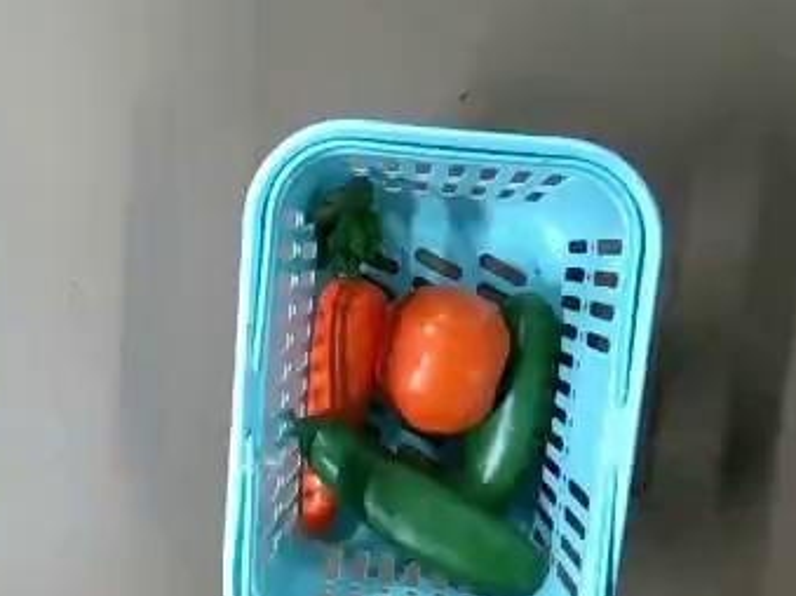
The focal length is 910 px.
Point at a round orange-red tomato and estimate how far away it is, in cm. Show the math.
Location: (444, 357)
Edges: (428, 434), (466, 288)
Size in the image = sqrt((466 - 428)**2 + (434 - 288)**2) = 151 px
Actual size ~ 8.8 cm
Depth = focal length * actual size / size in the image = 910 * 8.8 / 151 = 53.0 cm
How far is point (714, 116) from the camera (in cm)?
56.5
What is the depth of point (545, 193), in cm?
52.0
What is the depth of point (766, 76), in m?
0.561
